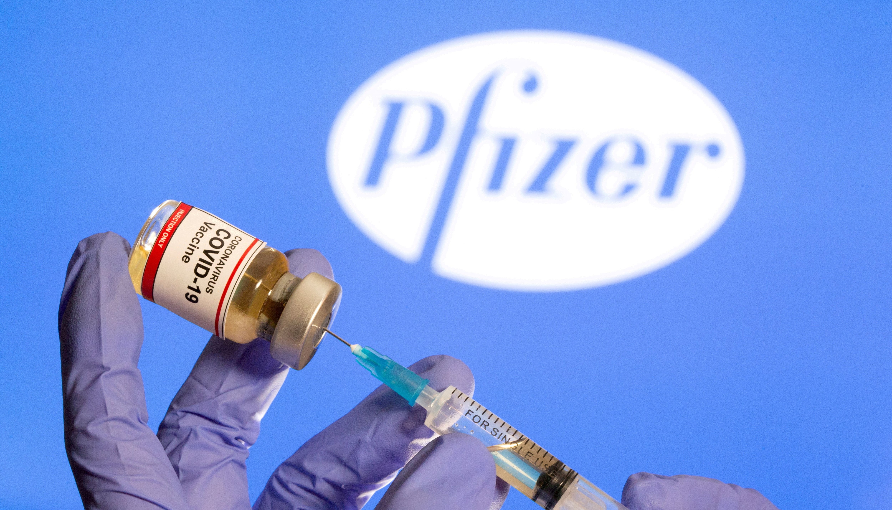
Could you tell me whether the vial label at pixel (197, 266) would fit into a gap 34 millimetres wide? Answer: yes
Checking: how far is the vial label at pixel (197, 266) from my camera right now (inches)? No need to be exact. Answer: 5 inches
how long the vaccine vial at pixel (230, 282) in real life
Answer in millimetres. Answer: 32 millimetres
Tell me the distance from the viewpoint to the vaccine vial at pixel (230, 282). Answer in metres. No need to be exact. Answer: 0.11 metres
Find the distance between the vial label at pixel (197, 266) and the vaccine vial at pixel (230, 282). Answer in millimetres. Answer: 6 millimetres
